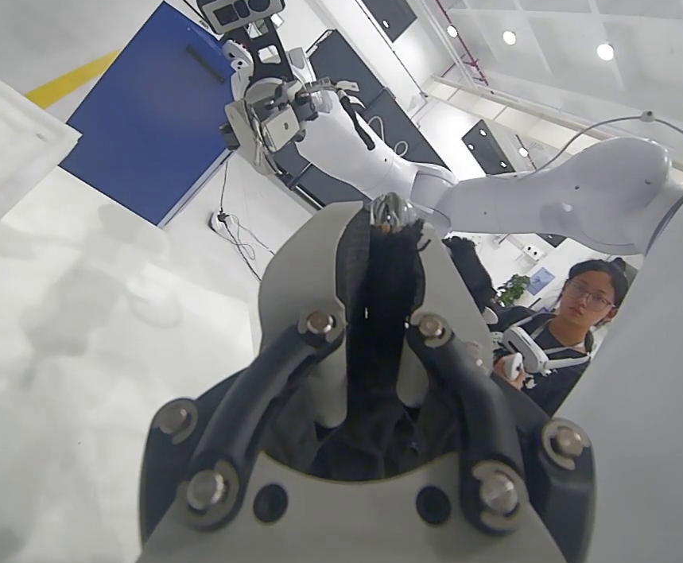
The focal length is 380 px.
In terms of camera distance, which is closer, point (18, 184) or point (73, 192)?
point (18, 184)

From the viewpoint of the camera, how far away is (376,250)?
115 mm

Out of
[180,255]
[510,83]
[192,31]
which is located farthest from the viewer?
[510,83]

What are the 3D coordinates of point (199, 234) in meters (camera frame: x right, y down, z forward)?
(-0.751, -0.251, 2.020)

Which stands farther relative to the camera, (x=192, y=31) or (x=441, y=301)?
(x=192, y=31)

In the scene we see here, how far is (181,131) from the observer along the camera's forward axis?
46.02 inches

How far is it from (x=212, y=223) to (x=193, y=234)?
20.4 cm

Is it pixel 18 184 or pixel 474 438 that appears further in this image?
pixel 18 184

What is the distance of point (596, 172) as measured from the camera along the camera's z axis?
418 mm

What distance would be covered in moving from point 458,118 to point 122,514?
6929 mm

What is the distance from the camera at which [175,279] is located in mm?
534

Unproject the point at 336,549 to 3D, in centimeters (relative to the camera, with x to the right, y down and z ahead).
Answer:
(-0.1, 3.9, 5.8)

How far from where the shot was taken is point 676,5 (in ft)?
9.248

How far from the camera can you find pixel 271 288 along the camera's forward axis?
0.311 ft

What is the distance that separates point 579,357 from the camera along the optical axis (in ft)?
3.813

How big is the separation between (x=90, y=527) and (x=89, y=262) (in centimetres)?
27.8

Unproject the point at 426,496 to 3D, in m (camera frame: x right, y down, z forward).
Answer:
(0.014, 0.035, 0.066)

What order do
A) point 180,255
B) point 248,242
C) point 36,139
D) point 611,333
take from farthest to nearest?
point 248,242 → point 180,255 → point 36,139 → point 611,333

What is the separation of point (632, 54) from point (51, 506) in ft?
17.625

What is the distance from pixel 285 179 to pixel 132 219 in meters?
3.509

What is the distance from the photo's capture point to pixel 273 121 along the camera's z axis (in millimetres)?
276

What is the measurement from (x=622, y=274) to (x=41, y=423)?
4.346 ft

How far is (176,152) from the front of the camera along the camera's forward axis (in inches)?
47.38
